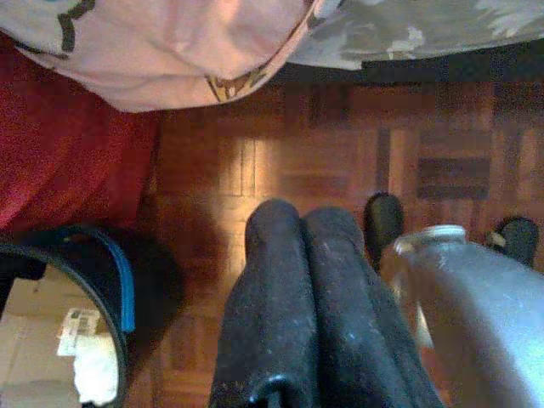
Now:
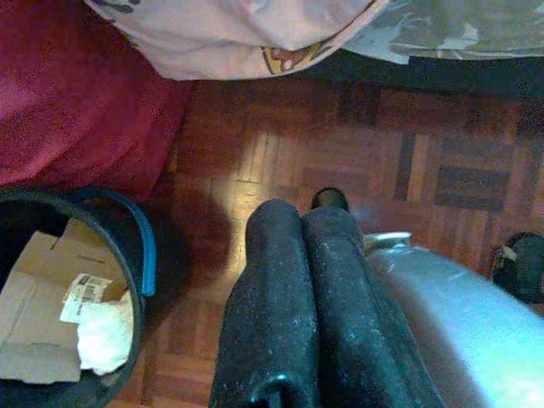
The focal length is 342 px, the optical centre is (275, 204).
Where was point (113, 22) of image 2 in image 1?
[54, 69]
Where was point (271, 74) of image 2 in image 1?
[218, 101]
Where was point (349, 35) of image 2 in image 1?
[283, 60]
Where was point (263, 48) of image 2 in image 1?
[206, 76]
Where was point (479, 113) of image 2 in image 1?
[454, 100]
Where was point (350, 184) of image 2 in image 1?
[331, 186]
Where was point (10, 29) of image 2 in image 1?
out of view
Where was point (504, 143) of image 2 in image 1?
[481, 129]
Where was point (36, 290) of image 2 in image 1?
[30, 329]
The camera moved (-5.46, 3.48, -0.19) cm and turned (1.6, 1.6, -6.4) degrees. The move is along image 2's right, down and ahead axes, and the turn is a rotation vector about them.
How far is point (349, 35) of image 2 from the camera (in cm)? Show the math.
In image 1: (283, 60)
Lens distortion: small
With the camera's turn undone = (283, 60) rotated by (-1.6, -1.6, 6.4) degrees = (289, 72)
Shift in x = 289 - 349 = -60 px
Pixels from centre = 289 - 275 = 14 px
Depth = (focal length · move right - pixels from centre · move ahead) / shift = (342 · (-5.46) - 14 · (-0.19)) / (-60) = (-1867.32 - (-2.66)) / (-60) = -1864.66 / (-60) = 31.1 cm
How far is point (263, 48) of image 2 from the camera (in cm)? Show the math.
In image 1: (206, 76)
Lens distortion: small
With the camera's turn undone = (206, 76) rotated by (-1.6, -1.6, 6.4) degrees = (211, 79)
Shift in x = 211 - 263 = -52 px
Pixels from centre = 211 - 275 = -64 px
Depth = (focal length · move right - pixels from centre · move ahead) / shift = (342 · (-5.46) - (-64) · (-0.19)) / (-52) = (-1867.32 - 12.16) / (-52) = -1879.48 / (-52) = 36.1 cm
